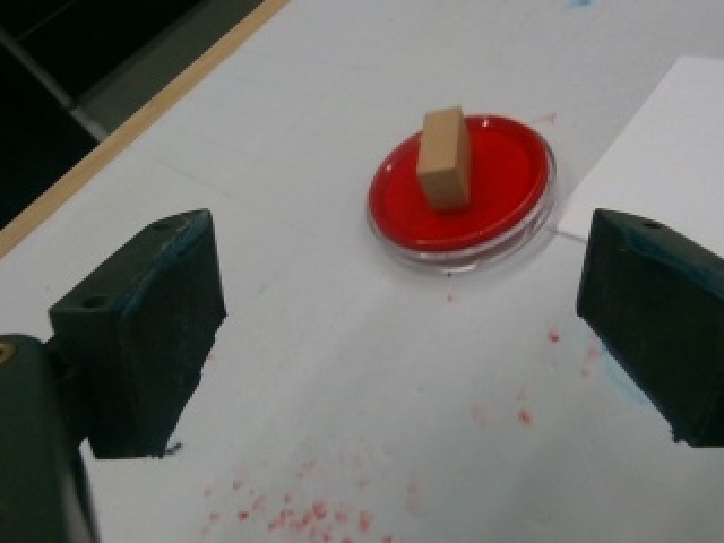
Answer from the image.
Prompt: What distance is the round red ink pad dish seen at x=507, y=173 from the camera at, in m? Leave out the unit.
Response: 0.196

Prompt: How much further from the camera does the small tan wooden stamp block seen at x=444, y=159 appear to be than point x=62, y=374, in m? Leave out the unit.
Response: 0.107

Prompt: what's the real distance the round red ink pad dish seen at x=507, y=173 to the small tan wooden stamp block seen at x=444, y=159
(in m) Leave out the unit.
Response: 0.034

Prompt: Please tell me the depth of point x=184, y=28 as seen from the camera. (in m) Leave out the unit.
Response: 1.601

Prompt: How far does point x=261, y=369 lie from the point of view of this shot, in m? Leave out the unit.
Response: 0.202

